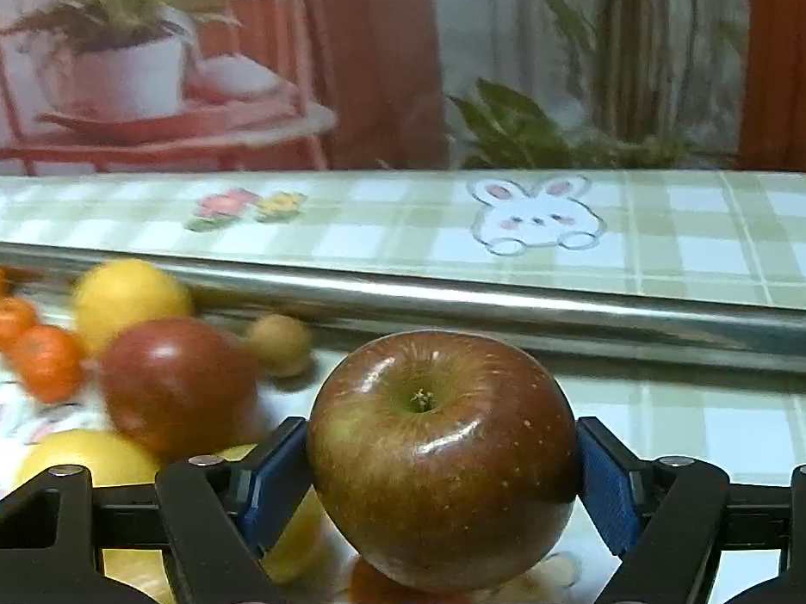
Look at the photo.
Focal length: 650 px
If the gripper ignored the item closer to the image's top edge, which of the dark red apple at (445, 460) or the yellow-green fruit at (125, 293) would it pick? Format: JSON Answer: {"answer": "the dark red apple"}
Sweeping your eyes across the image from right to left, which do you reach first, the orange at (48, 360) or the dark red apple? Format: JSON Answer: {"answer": "the dark red apple"}
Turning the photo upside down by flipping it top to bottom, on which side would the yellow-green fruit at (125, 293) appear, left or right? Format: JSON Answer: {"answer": "left"}
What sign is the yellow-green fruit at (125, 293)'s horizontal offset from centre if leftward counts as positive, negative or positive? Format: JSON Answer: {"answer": "positive"}
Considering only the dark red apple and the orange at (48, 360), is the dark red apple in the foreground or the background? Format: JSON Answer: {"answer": "the foreground"}
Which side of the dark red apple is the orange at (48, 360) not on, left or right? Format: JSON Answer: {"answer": "right"}
